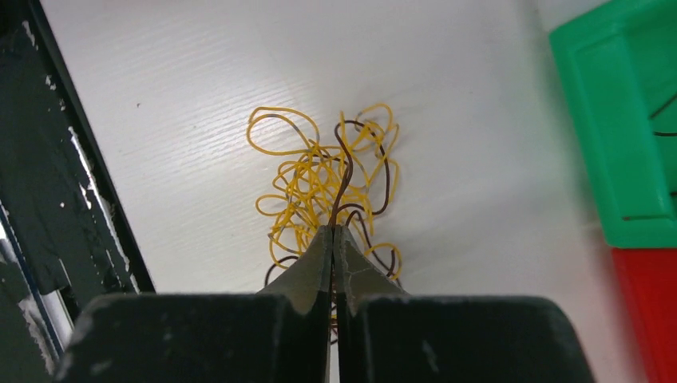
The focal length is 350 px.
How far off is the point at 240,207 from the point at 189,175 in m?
0.04

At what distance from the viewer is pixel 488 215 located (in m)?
0.21

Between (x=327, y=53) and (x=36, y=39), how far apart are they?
0.589 ft

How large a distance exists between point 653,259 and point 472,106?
0.395 feet

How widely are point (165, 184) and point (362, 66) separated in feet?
0.46

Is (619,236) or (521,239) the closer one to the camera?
(619,236)

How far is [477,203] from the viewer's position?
0.21m

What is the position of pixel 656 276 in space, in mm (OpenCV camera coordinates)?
(159, 42, 170)

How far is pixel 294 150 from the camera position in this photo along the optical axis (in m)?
0.21

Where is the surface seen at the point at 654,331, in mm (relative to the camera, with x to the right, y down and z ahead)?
(165, 72, 178)

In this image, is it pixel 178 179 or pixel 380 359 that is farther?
pixel 178 179

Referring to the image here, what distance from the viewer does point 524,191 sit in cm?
21.0

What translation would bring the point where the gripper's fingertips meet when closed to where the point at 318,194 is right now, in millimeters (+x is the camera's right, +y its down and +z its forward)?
(-9, -16, 57)

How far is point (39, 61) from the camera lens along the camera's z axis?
21.0 cm

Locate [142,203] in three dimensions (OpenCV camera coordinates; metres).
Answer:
(-0.121, 0.006, 0.213)

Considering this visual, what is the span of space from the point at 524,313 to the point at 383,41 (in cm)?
20.3

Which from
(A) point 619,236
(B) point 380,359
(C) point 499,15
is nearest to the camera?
(B) point 380,359

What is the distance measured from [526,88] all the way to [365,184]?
11.4 cm

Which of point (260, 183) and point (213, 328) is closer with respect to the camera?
point (213, 328)

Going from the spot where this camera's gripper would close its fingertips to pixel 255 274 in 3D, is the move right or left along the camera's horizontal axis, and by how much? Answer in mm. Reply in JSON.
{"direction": "left", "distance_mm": 49}

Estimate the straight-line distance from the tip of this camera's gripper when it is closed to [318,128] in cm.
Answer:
8.3

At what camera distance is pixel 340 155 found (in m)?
0.21

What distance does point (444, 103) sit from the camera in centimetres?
20.9

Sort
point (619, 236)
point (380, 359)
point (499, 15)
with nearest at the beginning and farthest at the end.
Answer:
point (380, 359), point (619, 236), point (499, 15)

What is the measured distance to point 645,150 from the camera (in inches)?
6.44

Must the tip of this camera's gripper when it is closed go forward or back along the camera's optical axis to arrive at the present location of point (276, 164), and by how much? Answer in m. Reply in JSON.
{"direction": "forward", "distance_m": 0.061}

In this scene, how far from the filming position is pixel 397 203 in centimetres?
21.1
